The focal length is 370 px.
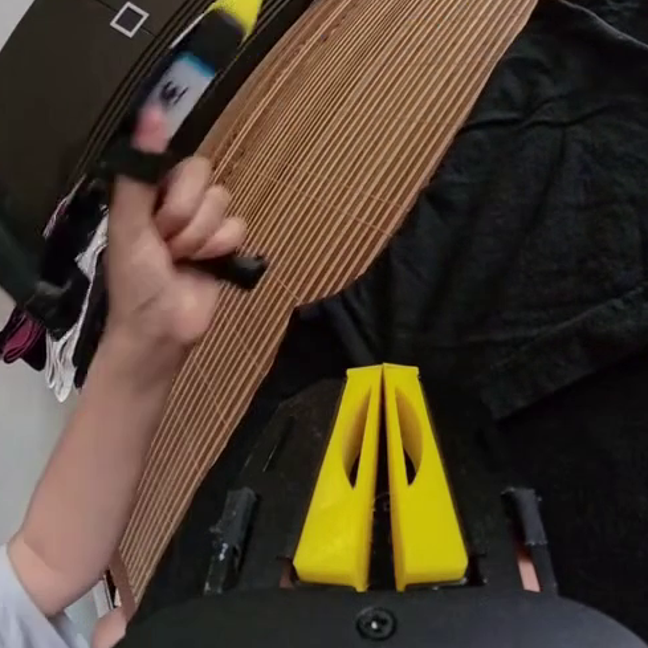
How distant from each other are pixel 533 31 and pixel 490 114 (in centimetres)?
12.3

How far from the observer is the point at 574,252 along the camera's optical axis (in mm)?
198

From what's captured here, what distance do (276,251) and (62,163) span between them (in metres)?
1.32

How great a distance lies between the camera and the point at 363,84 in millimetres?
480

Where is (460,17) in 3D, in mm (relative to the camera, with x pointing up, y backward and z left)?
(413, -379, -168)

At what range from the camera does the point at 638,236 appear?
169mm

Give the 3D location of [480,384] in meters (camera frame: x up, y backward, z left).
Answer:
(-0.039, -0.220, -0.098)

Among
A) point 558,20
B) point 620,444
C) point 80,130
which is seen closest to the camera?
point 620,444

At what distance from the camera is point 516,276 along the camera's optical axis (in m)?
0.22

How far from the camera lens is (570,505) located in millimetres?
159

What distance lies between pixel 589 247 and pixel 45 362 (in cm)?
112.7

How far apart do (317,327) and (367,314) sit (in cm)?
5.6

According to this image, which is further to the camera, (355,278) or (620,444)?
(355,278)

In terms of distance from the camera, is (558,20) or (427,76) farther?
(427,76)

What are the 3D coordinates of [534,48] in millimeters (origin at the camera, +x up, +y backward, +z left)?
(267, -261, -191)

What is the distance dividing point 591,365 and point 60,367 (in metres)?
1.08

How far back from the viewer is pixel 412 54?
1.385ft

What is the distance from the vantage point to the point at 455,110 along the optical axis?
0.33m

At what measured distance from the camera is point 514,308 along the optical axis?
0.714 ft

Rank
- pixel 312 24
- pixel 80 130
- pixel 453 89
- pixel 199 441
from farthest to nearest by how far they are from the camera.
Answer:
pixel 80 130, pixel 312 24, pixel 199 441, pixel 453 89

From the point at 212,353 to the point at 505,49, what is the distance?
0.53m

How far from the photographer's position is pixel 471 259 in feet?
0.83

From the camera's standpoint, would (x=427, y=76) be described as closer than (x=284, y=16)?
Yes
